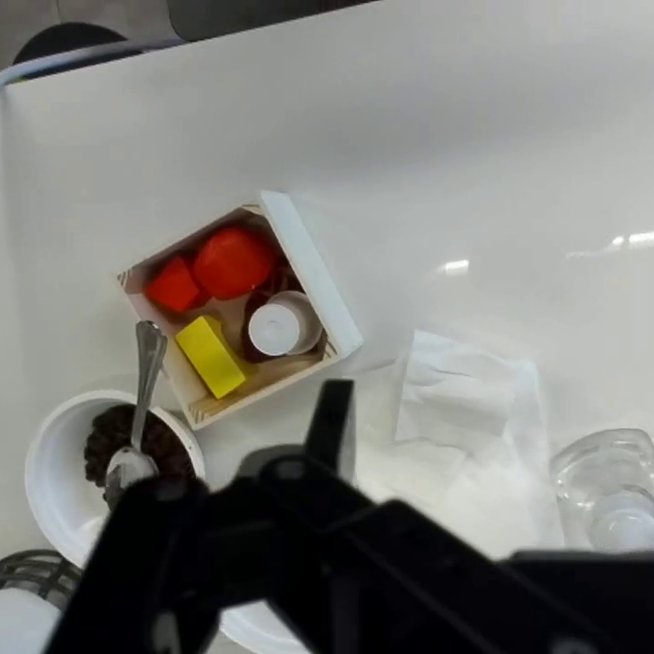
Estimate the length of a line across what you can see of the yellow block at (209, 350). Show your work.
Actual span ≈ 6.1 cm
Endpoints: (190, 322), (235, 387)
Span in the image = sqrt((235 - 190)^2 + (387 - 322)^2) = 79 px
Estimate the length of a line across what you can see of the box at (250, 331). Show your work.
Actual span ≈ 13.3 cm
Endpoints: (198, 230), (279, 387)
Span in the image = sqrt((279 - 198)^2 + (387 - 230)^2) = 177 px
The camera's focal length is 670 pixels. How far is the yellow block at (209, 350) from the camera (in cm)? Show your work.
Distance from the camera = focal length * actual span / span in the image = 670 * 6.1 / 79 = 51.7 cm
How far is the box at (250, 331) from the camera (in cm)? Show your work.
Distance from the camera = focal length * actual span / span in the image = 670 * 13.3 / 177 = 50.3 cm
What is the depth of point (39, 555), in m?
0.60
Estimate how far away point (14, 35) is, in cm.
152.1
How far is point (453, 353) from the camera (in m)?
0.47
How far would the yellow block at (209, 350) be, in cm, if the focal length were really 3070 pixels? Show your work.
Distance from the camera = focal length * actual span / span in the image = 3070 * 6.1 / 79 = 237.1 cm
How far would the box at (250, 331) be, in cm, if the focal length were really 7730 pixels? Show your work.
Distance from the camera = focal length * actual span / span in the image = 7730 * 13.3 / 177 = 580.8 cm
